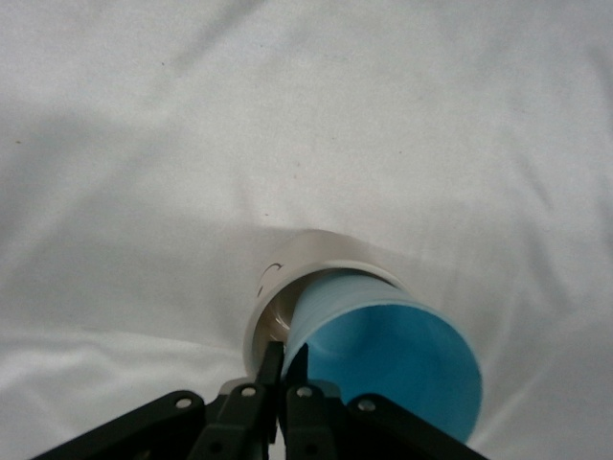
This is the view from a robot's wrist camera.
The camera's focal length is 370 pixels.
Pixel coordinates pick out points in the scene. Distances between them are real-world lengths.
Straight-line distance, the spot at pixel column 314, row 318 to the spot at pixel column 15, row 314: 23 cm.
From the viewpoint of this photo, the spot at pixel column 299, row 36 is 23 cm away.
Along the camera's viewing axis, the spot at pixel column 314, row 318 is 15 cm out.
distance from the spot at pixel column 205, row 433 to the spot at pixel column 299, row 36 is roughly 22 cm
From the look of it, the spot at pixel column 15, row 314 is 25 cm from the camera.
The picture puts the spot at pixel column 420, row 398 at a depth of 18 cm.
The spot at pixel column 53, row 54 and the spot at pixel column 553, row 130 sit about 33 cm from each other.
